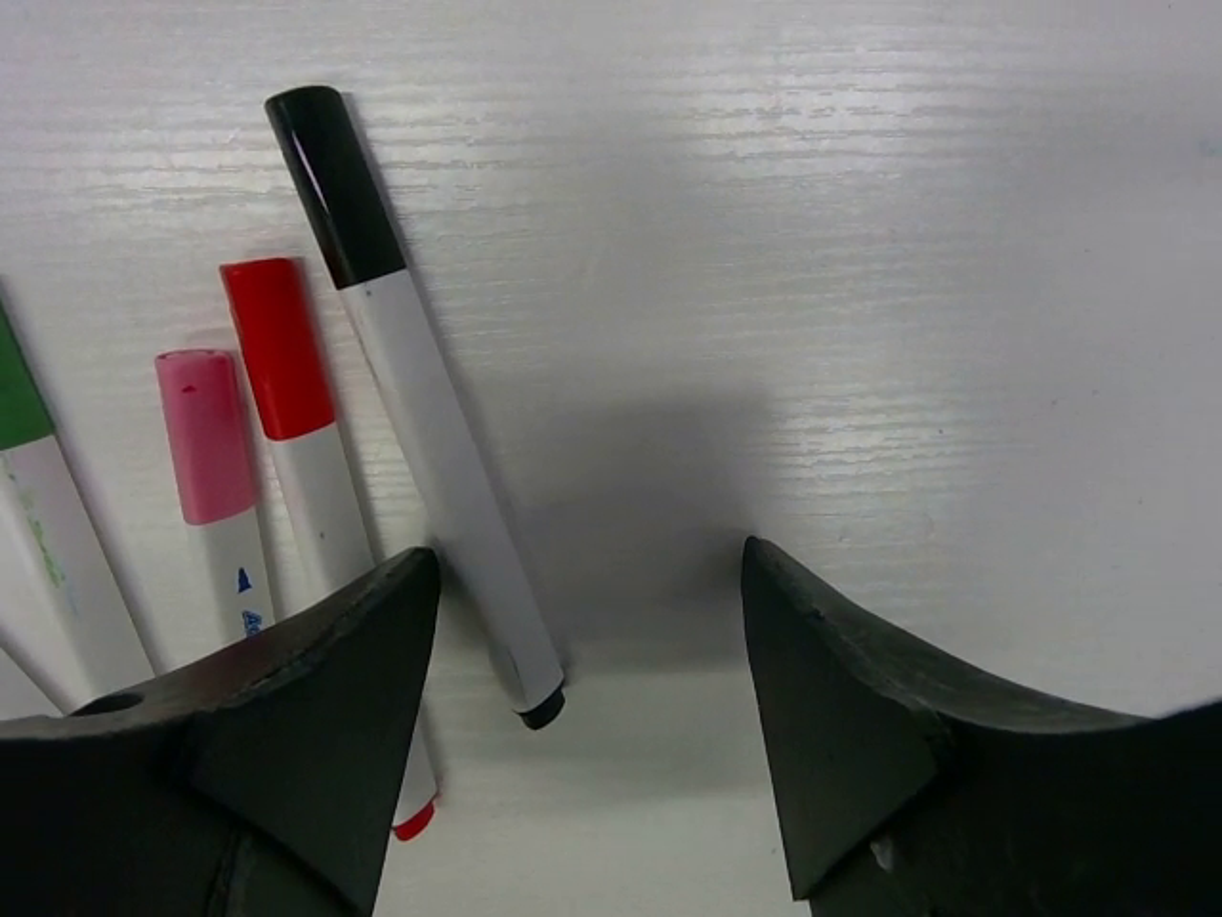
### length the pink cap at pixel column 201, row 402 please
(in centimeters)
3.2 centimeters

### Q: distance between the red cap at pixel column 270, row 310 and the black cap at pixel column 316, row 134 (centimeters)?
3.0 centimeters

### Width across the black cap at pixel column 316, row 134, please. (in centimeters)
1.2 centimeters

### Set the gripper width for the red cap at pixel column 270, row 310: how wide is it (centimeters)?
1.3 centimeters

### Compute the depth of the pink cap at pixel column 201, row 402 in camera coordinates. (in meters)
0.134 meters

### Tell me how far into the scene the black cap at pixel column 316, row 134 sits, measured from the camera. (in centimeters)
12.1 centimeters

